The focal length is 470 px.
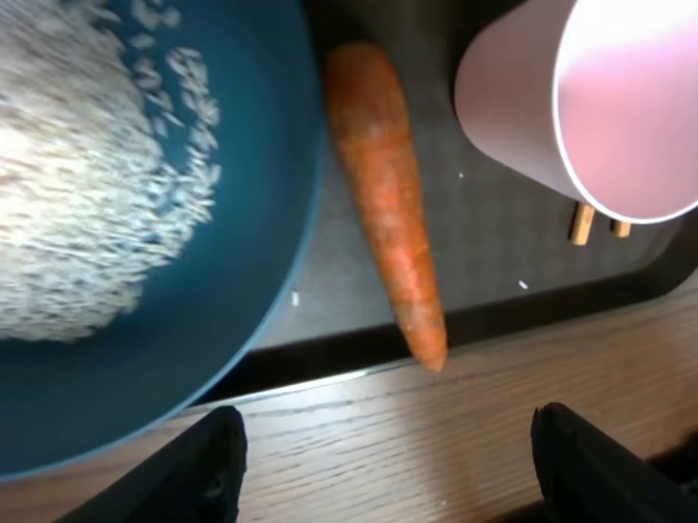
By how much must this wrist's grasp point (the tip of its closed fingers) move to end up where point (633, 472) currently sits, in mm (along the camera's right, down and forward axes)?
(32, -5, -33)

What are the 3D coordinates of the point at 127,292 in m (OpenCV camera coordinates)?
(-0.084, 0.012, 0.188)

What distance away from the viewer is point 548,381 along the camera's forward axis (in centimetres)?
25.6

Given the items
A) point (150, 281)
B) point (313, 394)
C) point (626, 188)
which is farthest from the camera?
point (313, 394)

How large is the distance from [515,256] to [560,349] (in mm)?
68

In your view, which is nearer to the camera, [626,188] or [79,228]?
[626,188]

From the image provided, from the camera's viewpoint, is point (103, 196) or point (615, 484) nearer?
point (615, 484)

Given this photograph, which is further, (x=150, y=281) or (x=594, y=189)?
(x=150, y=281)

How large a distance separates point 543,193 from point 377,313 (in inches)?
3.78

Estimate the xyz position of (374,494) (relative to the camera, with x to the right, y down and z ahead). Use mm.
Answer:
(14, 125, 251)

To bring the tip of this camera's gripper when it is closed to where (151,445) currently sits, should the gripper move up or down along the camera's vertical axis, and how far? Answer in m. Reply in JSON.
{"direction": "down", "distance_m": 0.047}

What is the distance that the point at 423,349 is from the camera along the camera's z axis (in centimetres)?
20.0

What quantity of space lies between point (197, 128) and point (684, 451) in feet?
1.189

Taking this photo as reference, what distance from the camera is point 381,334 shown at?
0.219 meters

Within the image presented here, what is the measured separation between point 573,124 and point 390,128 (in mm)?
77

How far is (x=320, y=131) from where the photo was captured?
0.462ft

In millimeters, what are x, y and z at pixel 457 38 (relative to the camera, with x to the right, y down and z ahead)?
(44, -89, 186)

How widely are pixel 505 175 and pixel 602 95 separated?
5.1 cm

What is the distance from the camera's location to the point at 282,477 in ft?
0.768

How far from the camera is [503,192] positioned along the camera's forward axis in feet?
0.692

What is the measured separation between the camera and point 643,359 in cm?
26.9

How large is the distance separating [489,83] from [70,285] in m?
0.166

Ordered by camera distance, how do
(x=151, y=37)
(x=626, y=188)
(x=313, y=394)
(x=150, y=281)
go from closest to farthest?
(x=626, y=188) < (x=151, y=37) < (x=150, y=281) < (x=313, y=394)

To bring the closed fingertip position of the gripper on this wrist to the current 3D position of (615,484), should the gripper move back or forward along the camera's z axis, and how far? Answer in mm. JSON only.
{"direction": "back", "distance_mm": 34}

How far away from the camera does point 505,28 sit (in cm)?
14.7

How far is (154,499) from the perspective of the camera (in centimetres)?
6.3

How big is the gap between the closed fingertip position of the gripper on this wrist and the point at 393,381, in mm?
141
